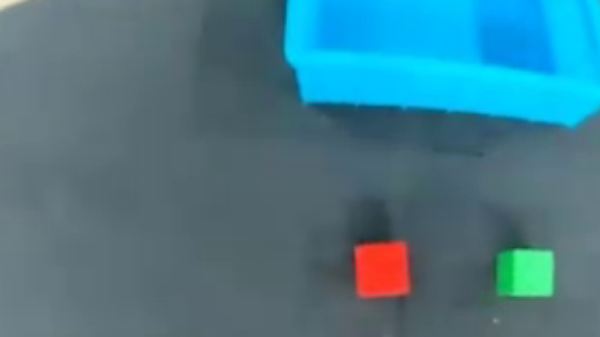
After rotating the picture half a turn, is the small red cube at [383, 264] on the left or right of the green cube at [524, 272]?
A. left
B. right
B
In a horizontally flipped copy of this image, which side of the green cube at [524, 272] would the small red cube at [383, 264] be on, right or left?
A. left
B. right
B
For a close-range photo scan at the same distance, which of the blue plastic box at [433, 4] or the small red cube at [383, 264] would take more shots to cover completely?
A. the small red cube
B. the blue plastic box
B
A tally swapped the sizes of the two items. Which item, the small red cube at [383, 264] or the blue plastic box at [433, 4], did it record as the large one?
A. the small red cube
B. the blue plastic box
A
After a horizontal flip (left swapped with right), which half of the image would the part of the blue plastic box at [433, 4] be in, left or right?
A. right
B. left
B
